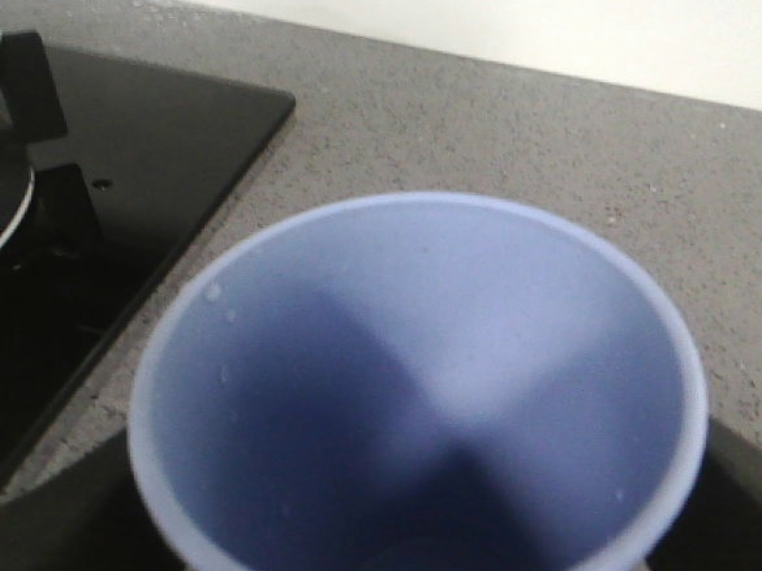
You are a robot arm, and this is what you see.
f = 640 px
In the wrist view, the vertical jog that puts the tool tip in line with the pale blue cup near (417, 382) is 0.1 centimetres up.
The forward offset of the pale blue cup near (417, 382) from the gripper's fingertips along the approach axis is 1.2 centimetres.
